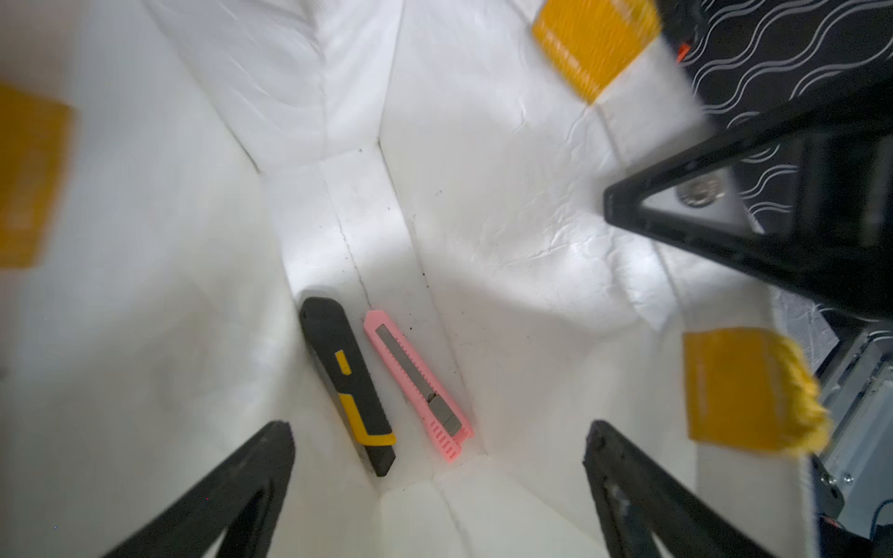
To touch the white fabric pouch seen at (483,144), the robot must shift its gripper 2.6 cm to the right, 6.4 cm up and 14.1 cm forward.
The straight-line distance between the gripper tips and the slim pink plastic art knife seen at (417,386) is 19.6 cm.
Measured at the fingertips, my distance to the black-and-yellow cutter seen at (348,377) is 18.8 cm.
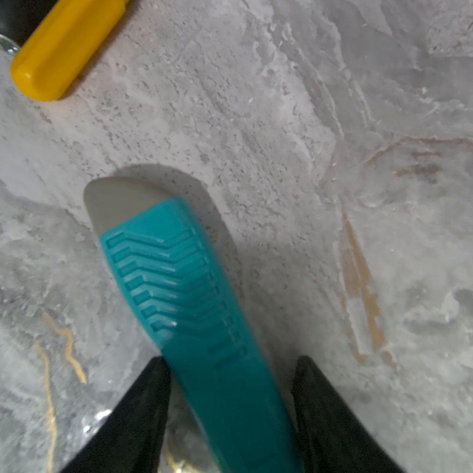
To touch the art knife seen at (187,286), the robot must shift its gripper 1.4 cm to the left, 3.8 cm up and 0.0 cm back.
The straight-line distance between the gripper tips and the yellow-handled screwdriver seen at (65,45) is 12.7 cm.
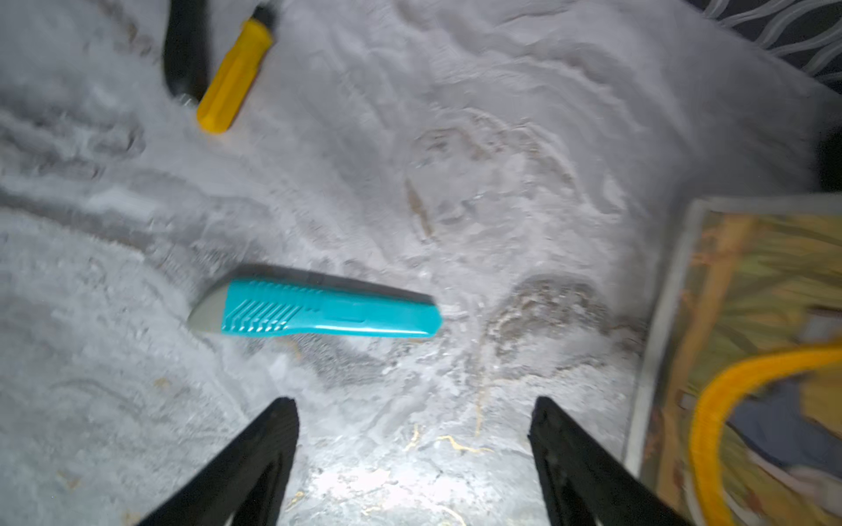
The straight-line distance between the gripper tips and the ribbed teal art knife seen at (319,309) is 11.3 cm.
